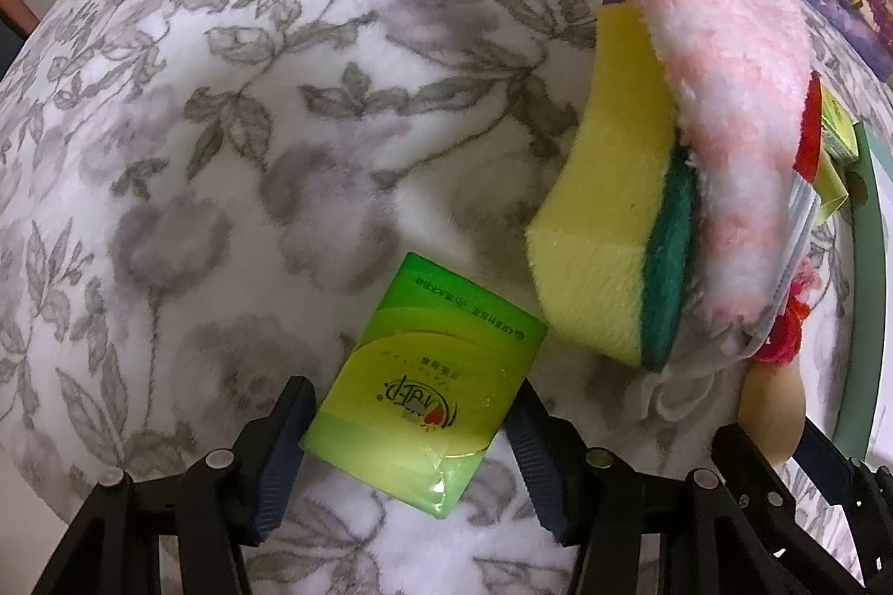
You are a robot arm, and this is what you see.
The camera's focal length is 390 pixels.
If the green tissue pack and the yellow-green sponge were towed in a line straight toward the camera, would the yellow-green sponge be in front? -> Yes.
If the green tissue pack were put where the yellow-green sponge is and the yellow-green sponge where the green tissue pack is, would the yellow-green sponge be moving toward the camera? -> No.
In the camera's image, would moving the yellow-green sponge straight to the left head it toward the green tissue pack? -> Yes.
If the yellow-green sponge is going to bump into the green tissue pack by moving sideways, it has to move which way in the picture, right or left? -> Left.
